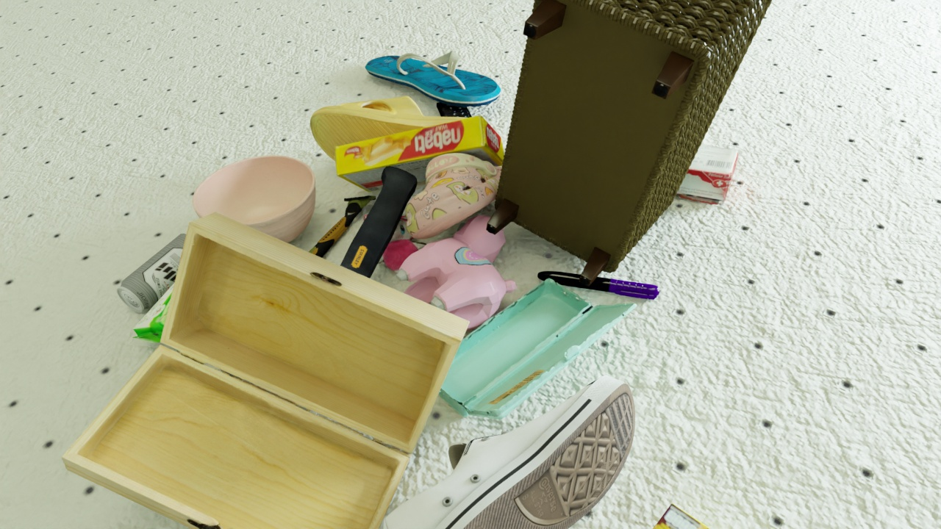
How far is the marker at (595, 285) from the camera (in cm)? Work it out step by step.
Opposite edges: (537, 275), (659, 293)
Physical span parallel to the image plane ≈ 13.5 cm
Span in the image = √((659 - 537)² + (293 - 275)²) = 123 px
Focal length ≈ 670 px
Depth = focal length × physical span / span in the image = 670 × 13.5 / 123 = 73.5 cm
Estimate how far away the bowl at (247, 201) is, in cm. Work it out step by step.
Opposite edges: (192, 199), (315, 199)
Physical span parallel to the image plane ≈ 15.6 cm
Span in the image = 315 - 192 = 123 px
Depth = focal length × physical span / span in the image = 670 × 15.6 / 123 = 85.0 cm
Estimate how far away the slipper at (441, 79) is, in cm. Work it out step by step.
Opposite edges: (380, 56), (492, 101)
Physical span parallel to the image plane ≈ 19.9 cm
Span in the image = √((492 - 380)² + (101 - 56)²) = 121 px
Depth = focal length × physical span / span in the image = 670 × 19.9 / 121 = 110.2 cm
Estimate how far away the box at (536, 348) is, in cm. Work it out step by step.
Opposite edges: (439, 395), (634, 305)
Physical span parallel to the image plane ≈ 21.1 cm
Span in the image = √((634 - 439)² + (395 - 305)²) = 215 px
Depth = focal length × physical span / span in the image = 670 × 21.1 / 215 = 65.8 cm
